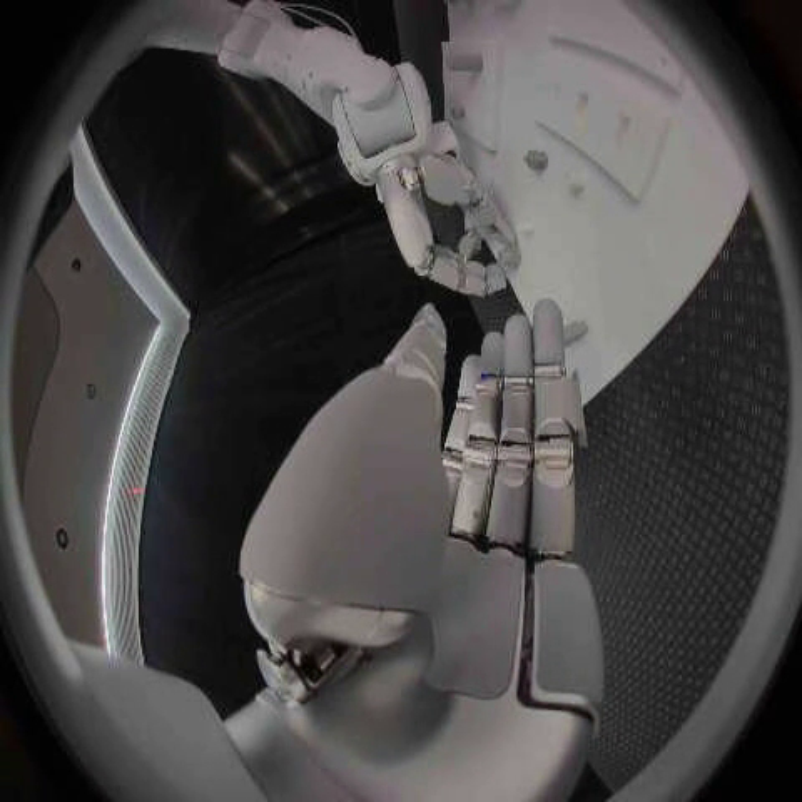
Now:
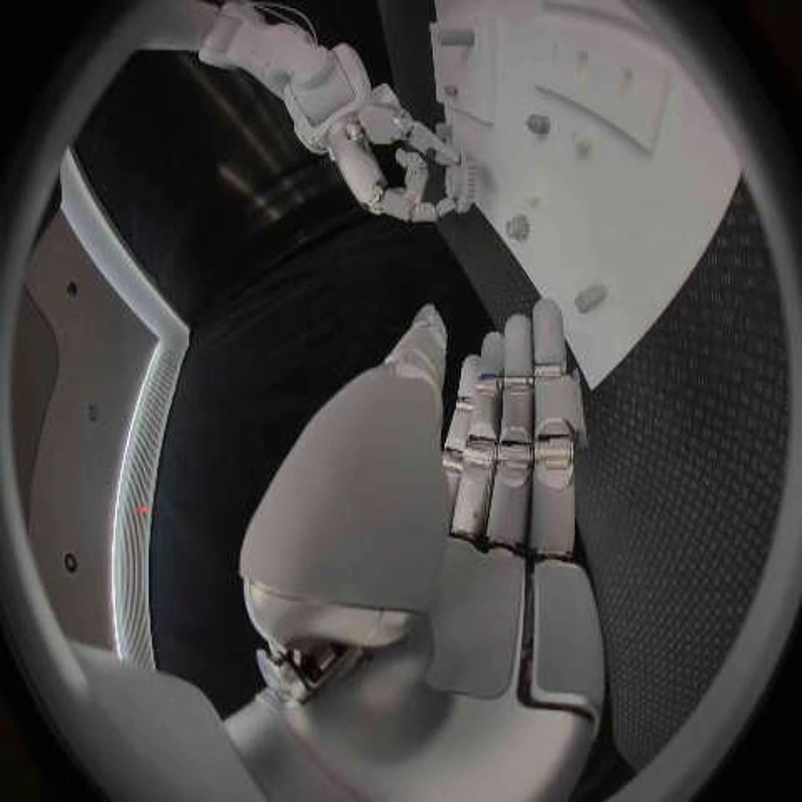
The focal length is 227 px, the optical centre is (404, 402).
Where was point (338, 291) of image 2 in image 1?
[340, 289]
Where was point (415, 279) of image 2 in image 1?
[416, 284]
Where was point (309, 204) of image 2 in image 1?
[317, 200]
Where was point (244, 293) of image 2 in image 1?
[247, 282]
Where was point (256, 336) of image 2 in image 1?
[257, 327]
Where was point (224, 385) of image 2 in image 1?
[224, 373]
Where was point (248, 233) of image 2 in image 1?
[254, 223]
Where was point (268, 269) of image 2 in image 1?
[272, 261]
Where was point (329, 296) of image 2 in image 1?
[332, 294]
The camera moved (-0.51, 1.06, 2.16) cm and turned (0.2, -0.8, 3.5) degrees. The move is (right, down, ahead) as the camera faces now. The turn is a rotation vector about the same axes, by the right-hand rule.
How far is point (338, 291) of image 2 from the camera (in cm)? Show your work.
In image 1: (340, 289)
Lens distortion: too large to triangulate
Depth: about 114.7 cm
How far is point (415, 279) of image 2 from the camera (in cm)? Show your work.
In image 1: (416, 284)
Lens distortion: too large to triangulate
Depth: about 106.5 cm
